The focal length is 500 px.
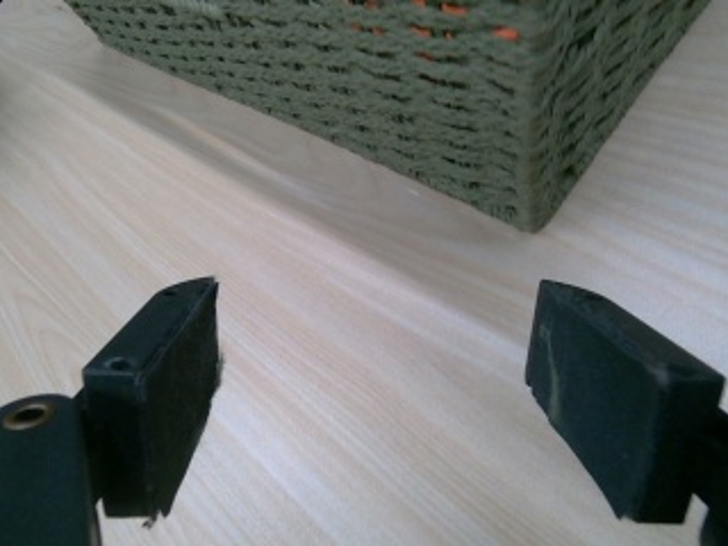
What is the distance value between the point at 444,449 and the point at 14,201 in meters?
0.346

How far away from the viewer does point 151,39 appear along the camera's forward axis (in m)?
0.306

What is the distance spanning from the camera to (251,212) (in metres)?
0.261

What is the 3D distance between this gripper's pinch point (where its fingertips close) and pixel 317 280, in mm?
120

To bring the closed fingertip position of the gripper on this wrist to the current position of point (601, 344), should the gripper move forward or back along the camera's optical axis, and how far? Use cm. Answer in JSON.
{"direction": "back", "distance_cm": 3.2}

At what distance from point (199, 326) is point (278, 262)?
15.8cm

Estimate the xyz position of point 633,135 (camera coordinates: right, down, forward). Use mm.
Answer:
(110, -57, 211)

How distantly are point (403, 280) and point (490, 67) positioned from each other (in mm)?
99

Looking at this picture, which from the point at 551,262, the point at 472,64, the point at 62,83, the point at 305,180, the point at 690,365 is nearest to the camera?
the point at 690,365

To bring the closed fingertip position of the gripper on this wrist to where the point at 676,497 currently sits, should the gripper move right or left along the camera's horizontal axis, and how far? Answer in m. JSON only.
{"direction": "right", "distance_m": 0.045}

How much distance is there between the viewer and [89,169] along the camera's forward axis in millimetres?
325

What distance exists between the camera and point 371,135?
0.729ft

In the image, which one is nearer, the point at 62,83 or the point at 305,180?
the point at 305,180

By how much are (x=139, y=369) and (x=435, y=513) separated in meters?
0.144

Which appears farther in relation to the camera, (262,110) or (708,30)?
(262,110)

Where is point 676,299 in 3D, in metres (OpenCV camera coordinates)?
(0.109, 0.009, 0.181)

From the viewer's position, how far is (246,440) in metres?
0.210

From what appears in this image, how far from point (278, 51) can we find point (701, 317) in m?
0.192

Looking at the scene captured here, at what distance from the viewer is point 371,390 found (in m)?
0.202

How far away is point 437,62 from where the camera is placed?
155 mm

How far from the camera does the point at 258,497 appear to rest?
0.198 metres

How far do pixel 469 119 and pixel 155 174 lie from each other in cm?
21.2

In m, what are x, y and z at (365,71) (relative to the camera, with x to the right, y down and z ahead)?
(0.000, -0.075, 0.183)

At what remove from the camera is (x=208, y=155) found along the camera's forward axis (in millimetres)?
291

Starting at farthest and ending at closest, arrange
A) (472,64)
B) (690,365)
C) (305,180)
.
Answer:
(305,180), (472,64), (690,365)

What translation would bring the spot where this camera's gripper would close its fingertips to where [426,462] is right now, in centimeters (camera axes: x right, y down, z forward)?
(2.3, 6.3, 7.1)
